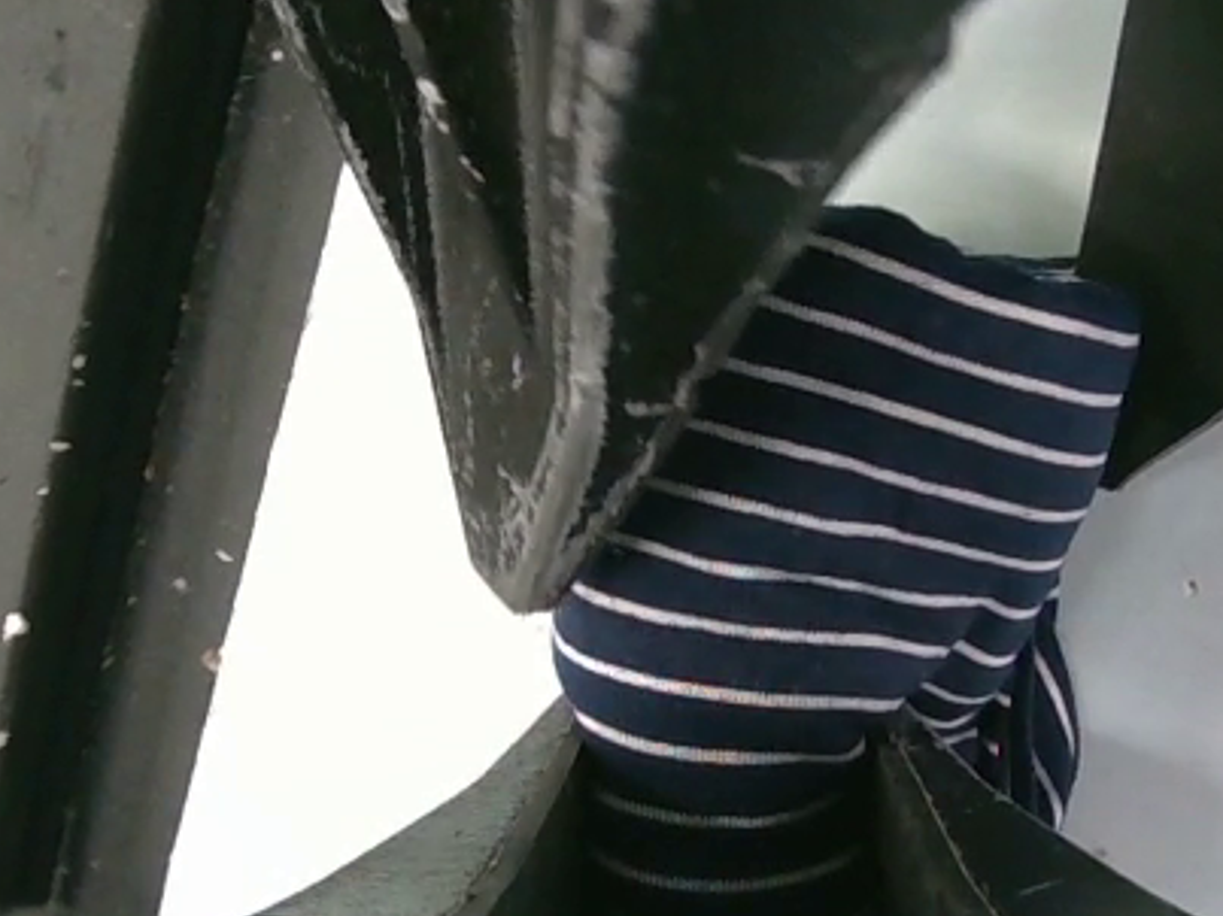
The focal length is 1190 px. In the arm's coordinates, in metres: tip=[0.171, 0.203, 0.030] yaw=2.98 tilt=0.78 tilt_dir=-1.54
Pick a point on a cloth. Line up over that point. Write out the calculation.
Cloth: at (839, 556)
Spot straight below the gripper: (732, 714)
Gap right in the picture ≈ 0.017 m
Gap up in the picture ≈ 0.023 m
Picture right, in the arm's axes = (cos(yaw), sin(yaw)) = (cos(2.98), sin(2.98)) = (-0.987, 0.161)
Picture up, in the arm's axes = (-sin(yaw), cos(yaw)) = (-0.161, -0.987)
Move = gap right × picture right + gap up × picture up = 0.017 × (-0.987, 0.161) + 0.023 × (-0.161, -0.987) = (-0.020, -0.020) m
New position = tip + move = (0.171, 0.203) + (-0.020, -0.020) = (0.151, 0.183) m
Distance to move = √((-0.020)² + (-0.020)²) = 0.028 m
Lined up already (within 0.02 m)? 0.028 ≥ 0.02, so no
